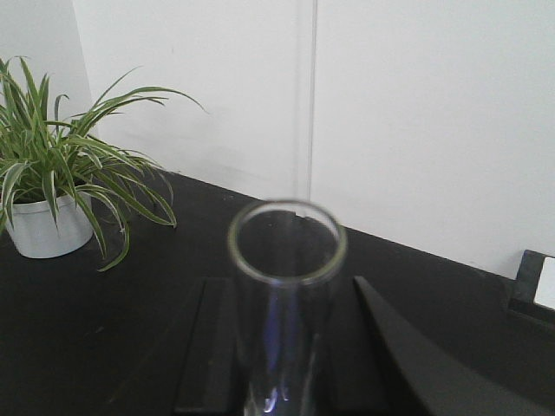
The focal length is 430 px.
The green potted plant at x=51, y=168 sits 73.7 centimeters from the camera.
